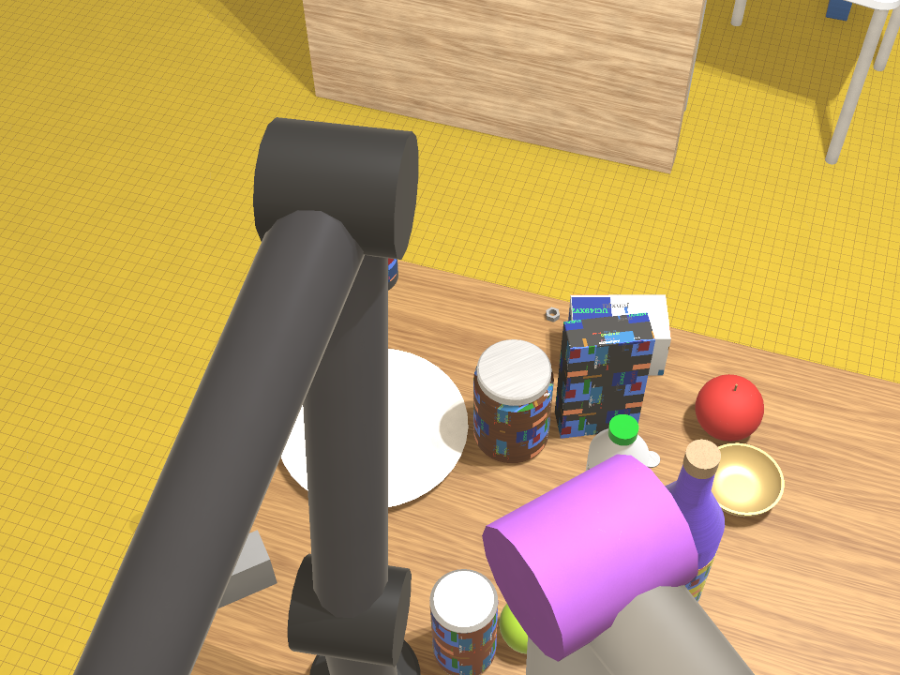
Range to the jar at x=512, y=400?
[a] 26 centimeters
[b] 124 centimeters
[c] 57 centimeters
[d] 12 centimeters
b
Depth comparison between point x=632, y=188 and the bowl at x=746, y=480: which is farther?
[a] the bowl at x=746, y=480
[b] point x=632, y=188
b
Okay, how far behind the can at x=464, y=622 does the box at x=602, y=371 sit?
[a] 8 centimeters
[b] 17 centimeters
b
